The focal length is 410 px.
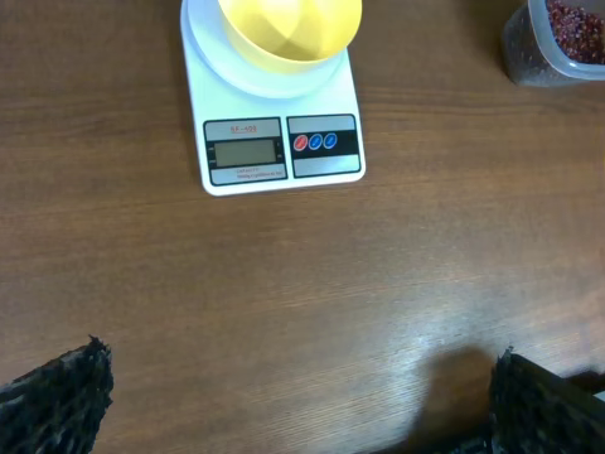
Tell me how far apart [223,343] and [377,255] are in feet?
0.54

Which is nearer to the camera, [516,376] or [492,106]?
[516,376]

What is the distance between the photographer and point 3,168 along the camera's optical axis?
31.6 centimetres

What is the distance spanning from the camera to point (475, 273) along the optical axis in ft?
1.41

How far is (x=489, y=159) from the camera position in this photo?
0.46 m

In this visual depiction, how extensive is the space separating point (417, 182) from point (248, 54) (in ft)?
0.70

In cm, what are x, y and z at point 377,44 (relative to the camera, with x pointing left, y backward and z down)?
(-8.0, -43.4, -19.4)

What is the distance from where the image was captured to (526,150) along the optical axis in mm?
475

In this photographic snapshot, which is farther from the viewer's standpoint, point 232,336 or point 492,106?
point 492,106

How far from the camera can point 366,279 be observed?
39.3 cm

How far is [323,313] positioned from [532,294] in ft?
0.81

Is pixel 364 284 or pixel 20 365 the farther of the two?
pixel 364 284

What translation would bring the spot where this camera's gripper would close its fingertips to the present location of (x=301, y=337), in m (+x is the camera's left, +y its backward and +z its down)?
(0.001, -0.272, 0.065)

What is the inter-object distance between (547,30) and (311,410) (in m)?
0.44

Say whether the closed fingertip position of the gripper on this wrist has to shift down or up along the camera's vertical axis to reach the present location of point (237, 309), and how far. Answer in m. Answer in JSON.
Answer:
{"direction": "down", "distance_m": 0.037}

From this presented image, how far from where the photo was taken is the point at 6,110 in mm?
323

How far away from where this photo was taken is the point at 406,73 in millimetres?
440

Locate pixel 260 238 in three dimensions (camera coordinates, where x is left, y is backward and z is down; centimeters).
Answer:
(3.8, -36.8, 1.1)

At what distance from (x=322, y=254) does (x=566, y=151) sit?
0.35 m

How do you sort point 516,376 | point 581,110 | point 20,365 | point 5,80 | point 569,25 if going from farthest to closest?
1. point 581,110
2. point 569,25
3. point 5,80
4. point 20,365
5. point 516,376

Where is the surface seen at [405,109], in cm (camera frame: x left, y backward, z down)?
(-10.9, -43.3, -12.5)

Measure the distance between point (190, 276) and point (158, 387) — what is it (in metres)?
0.09

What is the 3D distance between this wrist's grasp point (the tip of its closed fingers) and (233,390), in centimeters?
27.6

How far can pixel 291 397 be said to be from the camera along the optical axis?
35.8 cm

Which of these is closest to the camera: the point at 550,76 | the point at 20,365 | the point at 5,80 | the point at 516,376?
the point at 516,376

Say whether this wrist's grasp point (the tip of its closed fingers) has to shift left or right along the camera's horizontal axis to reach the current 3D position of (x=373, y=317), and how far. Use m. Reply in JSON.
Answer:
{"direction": "right", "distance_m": 0.068}

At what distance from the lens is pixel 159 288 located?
1.108 feet
